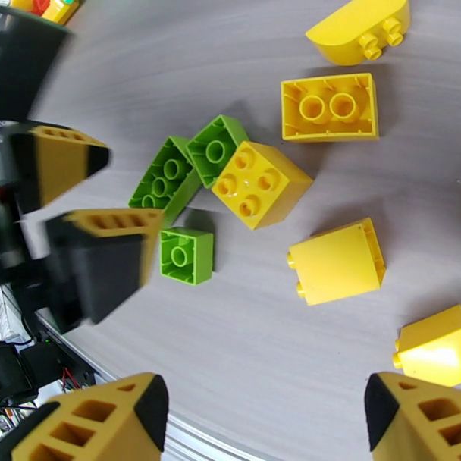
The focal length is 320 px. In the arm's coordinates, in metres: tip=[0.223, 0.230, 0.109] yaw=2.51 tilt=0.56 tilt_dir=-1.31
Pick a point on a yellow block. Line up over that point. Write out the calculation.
Yellow block: pixel (434, 348)
Where the gripper would land: (353, 297)
Offset right in the picture ≈ 0.050 m
Offset up in the picture ≈ -0.012 m
Picture right, in the arm's axes = (cos(yaw), sin(yaw)) = (cos(2.51), sin(2.51)) = (-0.807, 0.590)
Picture up, in the arm's axes = (-sin(yaw), cos(yaw)) = (-0.590, -0.807)
Move = offset right * picture right + offset up * picture up = 0.050 * (-0.807, 0.590) + (-0.012) * (-0.590, -0.807) = (-0.033, 0.039) m
Goal = tip + move = (0.223, 0.230) + (-0.033, 0.039) = (0.190, 0.269) m
Distance to move = sqrt((-0.033)^2 + 0.039^2) = 0.051 m
Lined up before the move (within 0.02 m)? 0.051 >= 0.02, so no
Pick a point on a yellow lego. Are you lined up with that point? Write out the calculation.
Yellow lego: pixel (337, 264)
Where the gripper would land: (353, 297)
Offset right in the picture ≈ -0.002 m
Offset up in the picture ≈ 0.027 m
Picture right, in the arm's axes = (cos(yaw), sin(yaw)) = (cos(2.51), sin(2.51)) = (-0.807, 0.590)
Picture up, in the arm's axes = (-sin(yaw), cos(yaw)) = (-0.590, -0.807)
Move = offset right * picture right + offset up * picture up = -0.002 * (-0.807, 0.590) + 0.027 * (-0.590, -0.807) = (-0.014, -0.023) m
Goal = tip + move = (0.223, 0.230) + (-0.014, -0.023) = (0.209, 0.207) m
Distance to move = sqrt((-0.014)^2 + (-0.023)^2) = 0.027 m
Lined up (within 0.02 m)? 0.027 >= 0.02, so no
